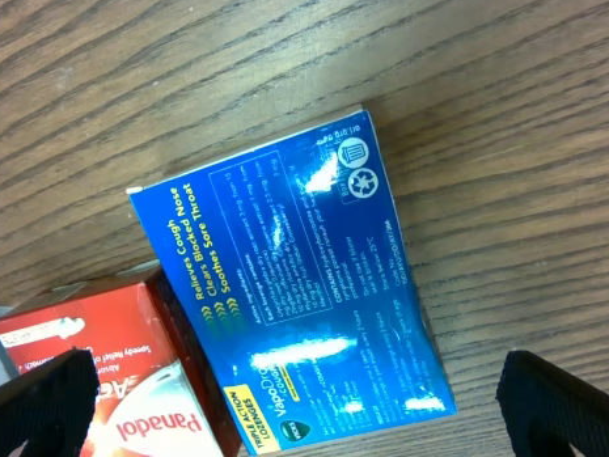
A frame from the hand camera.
(1) Would someone who claims the red box seen at (119, 377) lies left of the image centre be mistaken?
a. yes
b. no
Solution: b.
(2) With pixel columns counted from the left edge, is the red box seen at (119, 377)'s column minus the centre column positive or negative?
a. negative
b. positive
Solution: a.
